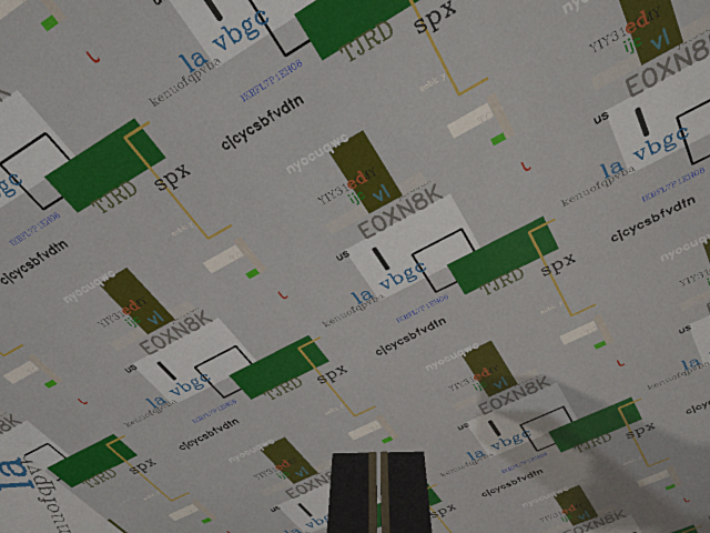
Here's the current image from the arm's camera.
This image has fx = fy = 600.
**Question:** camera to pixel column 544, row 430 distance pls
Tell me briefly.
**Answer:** Pixel column 544, row 430 is at a depth of 17.0 cm.

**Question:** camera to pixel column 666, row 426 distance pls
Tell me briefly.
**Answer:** Pixel column 666, row 426 is at a depth of 16.9 cm.

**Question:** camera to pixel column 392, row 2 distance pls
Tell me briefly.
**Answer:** Pixel column 392, row 2 is at a depth of 11.4 cm.

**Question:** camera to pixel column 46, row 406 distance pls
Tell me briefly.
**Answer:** Pixel column 46, row 406 is at a depth of 16.5 cm.

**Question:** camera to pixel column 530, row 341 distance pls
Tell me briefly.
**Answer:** Pixel column 530, row 341 is at a depth of 15.4 cm.

